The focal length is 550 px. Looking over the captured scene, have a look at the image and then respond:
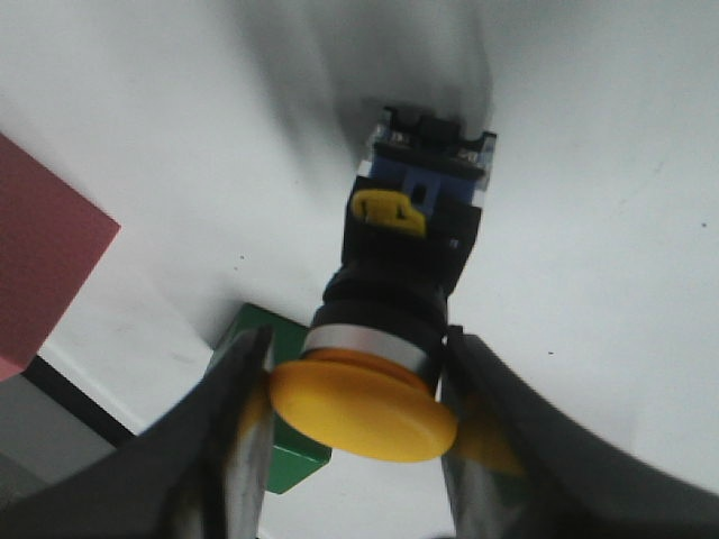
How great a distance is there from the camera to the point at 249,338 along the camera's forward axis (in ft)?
0.389

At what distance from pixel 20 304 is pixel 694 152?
191mm

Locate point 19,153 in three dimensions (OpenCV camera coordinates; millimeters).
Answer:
(-111, -30, 180)

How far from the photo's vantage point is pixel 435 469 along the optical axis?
30.9 centimetres

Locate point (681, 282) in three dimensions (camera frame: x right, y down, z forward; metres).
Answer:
(0.099, 0.012, 0.171)

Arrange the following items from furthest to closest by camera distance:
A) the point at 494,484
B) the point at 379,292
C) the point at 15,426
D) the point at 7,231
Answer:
1. the point at 15,426
2. the point at 7,231
3. the point at 379,292
4. the point at 494,484

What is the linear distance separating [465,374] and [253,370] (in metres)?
0.040

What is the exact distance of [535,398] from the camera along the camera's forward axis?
0.090 meters

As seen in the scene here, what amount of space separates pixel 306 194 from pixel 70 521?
0.410 feet

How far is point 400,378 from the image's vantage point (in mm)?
105

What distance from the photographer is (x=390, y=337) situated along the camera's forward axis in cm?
10.7

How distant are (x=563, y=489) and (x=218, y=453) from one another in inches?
1.79

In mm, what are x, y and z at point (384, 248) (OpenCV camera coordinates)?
(6, 1, 125)

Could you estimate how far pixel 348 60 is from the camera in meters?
0.137

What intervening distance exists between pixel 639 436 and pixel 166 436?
22.9 cm

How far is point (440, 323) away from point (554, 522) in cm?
5.5

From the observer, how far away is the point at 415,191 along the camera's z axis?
0.120m

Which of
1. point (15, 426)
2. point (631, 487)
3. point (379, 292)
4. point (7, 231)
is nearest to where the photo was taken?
point (631, 487)

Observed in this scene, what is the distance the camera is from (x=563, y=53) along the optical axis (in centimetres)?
12.6

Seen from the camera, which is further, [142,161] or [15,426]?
[15,426]

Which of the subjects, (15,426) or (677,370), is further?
(15,426)

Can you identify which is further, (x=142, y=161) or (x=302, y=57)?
(x=142, y=161)

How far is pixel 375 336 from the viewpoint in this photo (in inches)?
4.18
